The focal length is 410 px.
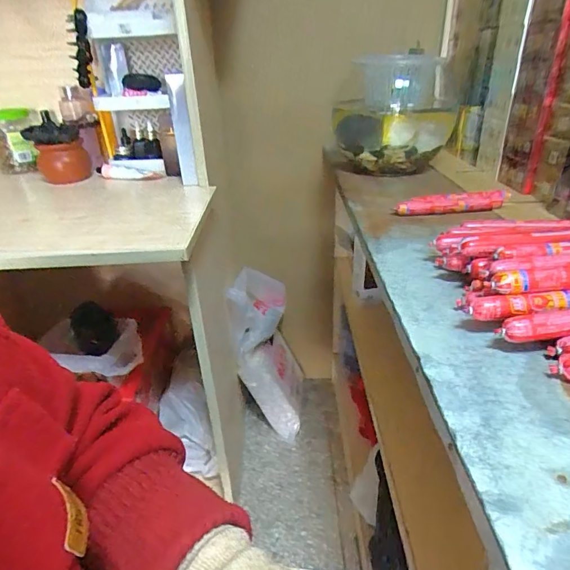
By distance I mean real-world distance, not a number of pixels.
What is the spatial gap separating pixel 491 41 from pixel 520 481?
102.8 centimetres

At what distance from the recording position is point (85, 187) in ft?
3.006

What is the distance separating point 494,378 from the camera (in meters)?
0.299

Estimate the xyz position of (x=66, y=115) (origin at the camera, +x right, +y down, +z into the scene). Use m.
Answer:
(-0.484, -0.377, 0.914)

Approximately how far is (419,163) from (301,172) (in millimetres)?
285

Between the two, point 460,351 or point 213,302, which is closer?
point 460,351

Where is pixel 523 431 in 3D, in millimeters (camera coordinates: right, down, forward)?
(148, 91, 256)

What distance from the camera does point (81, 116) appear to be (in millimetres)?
906

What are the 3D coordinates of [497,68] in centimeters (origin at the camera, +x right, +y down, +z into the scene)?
(43.0, -44.0, 83.7)

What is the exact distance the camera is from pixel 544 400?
27.9cm

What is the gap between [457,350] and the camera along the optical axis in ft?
1.076

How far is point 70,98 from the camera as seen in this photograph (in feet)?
2.912

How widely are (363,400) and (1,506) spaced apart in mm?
1017

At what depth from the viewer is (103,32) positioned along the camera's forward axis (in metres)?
0.788

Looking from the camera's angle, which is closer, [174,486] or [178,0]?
[174,486]

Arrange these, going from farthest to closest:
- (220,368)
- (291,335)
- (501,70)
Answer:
(291,335) > (220,368) > (501,70)

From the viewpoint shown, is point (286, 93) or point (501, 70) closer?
point (501, 70)

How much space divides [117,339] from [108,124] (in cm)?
49.1

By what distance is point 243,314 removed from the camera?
102.1cm

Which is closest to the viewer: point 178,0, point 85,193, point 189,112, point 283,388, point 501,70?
point 178,0

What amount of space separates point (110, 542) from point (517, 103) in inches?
33.20

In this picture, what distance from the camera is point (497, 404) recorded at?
0.909ft

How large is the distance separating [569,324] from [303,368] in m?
1.159
